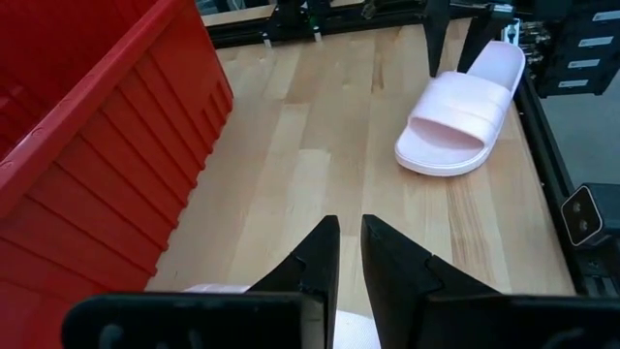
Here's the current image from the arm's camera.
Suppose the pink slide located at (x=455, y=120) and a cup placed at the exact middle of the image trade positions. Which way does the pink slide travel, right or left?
Left
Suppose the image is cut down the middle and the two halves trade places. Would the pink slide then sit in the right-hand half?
No
